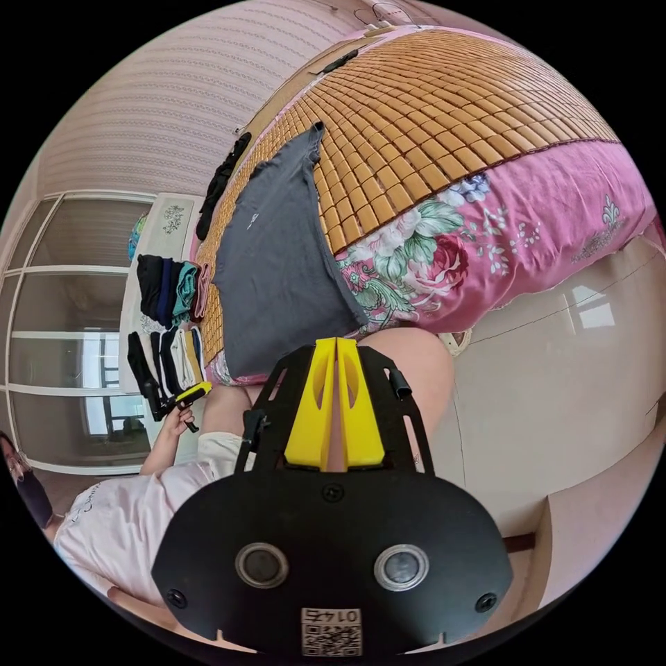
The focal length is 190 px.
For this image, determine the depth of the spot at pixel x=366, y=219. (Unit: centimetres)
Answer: 19.6 centimetres
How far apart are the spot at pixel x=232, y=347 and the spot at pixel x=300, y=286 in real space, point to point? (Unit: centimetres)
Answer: 30.8 centimetres
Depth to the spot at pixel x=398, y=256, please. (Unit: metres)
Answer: 0.180 metres
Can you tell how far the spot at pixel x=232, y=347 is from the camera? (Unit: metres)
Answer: 0.467 metres
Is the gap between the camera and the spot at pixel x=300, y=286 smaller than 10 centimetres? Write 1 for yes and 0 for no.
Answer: 0
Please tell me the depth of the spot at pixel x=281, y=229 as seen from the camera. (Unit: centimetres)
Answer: 31.2 centimetres
